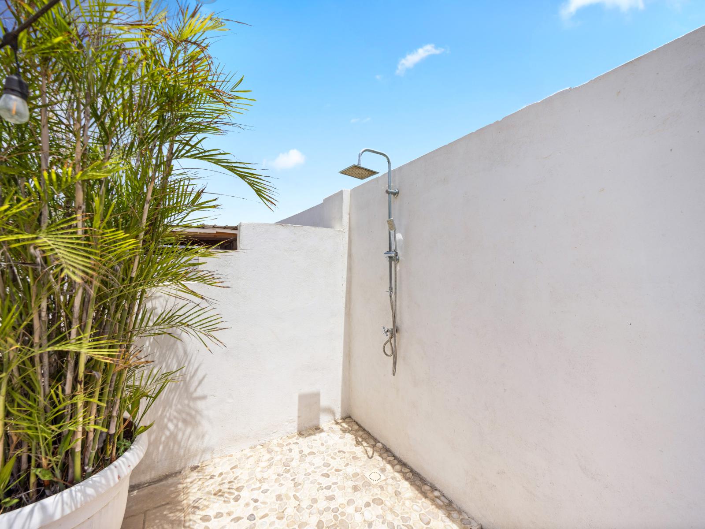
camera range to the shower arm pipe at 393,235:
253 centimeters
camera range to the point at 178,91:
166 centimeters
camera range to the metal shower hose at 393,329:
250 centimeters
camera range to the point at 618,400:
150 centimeters
camera range to the point at 81,53:
149 centimeters
camera range to the point at 663,189:
139 centimeters
Euclidean distance the metal shower hose at 393,329 to the shower arm pipe at 393,235:
63 centimeters
3D distance between the point at 663,189 and the point at 178,91:
200 centimeters
